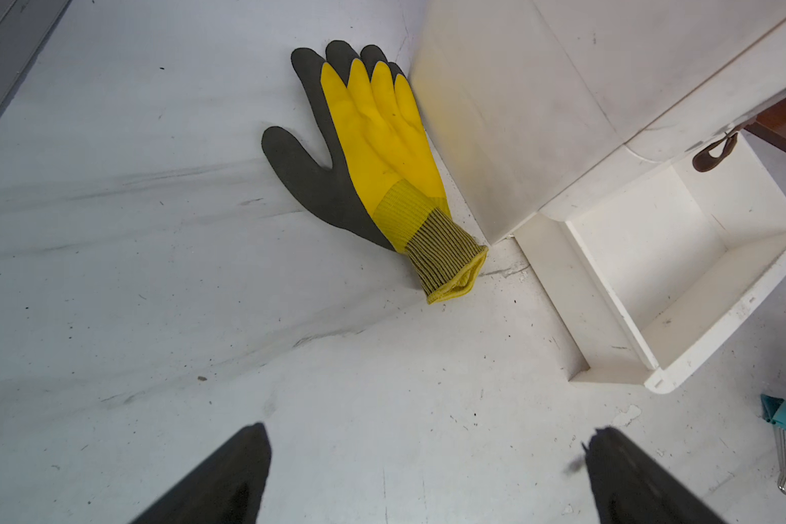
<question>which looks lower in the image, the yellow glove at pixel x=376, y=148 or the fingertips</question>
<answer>the fingertips</answer>
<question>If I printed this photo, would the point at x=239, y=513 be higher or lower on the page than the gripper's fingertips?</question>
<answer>lower</answer>
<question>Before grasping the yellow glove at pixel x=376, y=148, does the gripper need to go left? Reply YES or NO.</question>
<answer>YES</answer>
